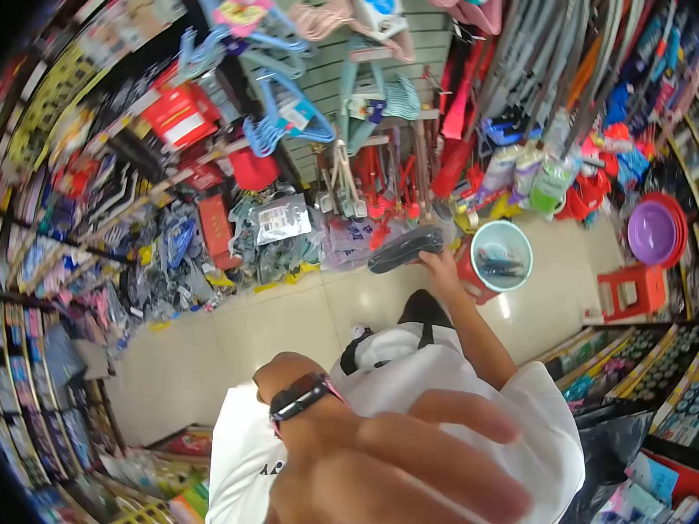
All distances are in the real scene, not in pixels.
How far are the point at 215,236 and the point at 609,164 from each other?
8.038 ft

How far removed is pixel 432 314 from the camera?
86.0cm

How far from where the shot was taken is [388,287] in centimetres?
163.6

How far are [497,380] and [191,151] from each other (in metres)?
1.125

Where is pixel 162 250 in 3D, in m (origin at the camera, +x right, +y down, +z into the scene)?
(-1.004, -0.064, 1.179)

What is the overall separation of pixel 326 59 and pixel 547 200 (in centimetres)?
109.1

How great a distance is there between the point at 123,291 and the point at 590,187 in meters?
2.990

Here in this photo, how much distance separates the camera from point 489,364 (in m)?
0.377

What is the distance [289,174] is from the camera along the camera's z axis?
3.635 feet

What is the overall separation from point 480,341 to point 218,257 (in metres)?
1.115

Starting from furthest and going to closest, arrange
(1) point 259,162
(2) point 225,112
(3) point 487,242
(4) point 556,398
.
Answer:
(3) point 487,242 → (1) point 259,162 → (2) point 225,112 → (4) point 556,398

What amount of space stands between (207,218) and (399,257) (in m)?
0.986

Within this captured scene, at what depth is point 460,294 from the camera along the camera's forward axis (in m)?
0.461

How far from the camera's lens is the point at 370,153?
2.978 feet

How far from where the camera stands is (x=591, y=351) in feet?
3.534

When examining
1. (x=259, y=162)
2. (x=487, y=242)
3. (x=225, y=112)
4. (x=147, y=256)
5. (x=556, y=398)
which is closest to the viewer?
(x=556, y=398)

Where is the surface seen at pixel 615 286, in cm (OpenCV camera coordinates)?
(190.3, 17.2, 120.4)

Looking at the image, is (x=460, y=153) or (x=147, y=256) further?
(x=147, y=256)

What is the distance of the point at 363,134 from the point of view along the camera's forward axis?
776mm

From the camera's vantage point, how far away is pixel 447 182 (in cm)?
93.1

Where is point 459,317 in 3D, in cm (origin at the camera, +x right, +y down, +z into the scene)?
(20.1, 10.3, 45.7)

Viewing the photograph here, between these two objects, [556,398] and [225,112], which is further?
[225,112]
